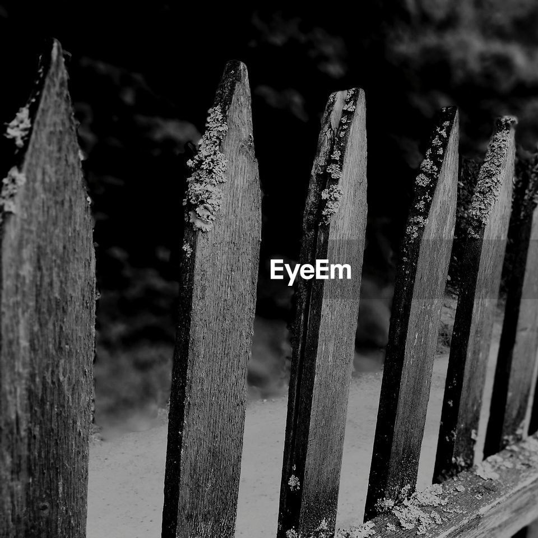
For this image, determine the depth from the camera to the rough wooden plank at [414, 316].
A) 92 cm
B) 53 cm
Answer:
B
